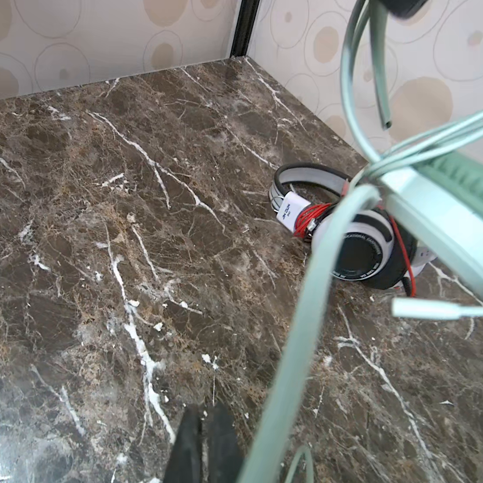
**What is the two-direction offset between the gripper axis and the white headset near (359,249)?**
Right 7.5 inches / down 2.8 inches.

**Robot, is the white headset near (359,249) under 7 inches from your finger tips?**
No.

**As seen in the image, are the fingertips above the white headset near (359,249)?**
No.

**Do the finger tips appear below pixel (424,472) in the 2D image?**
No.

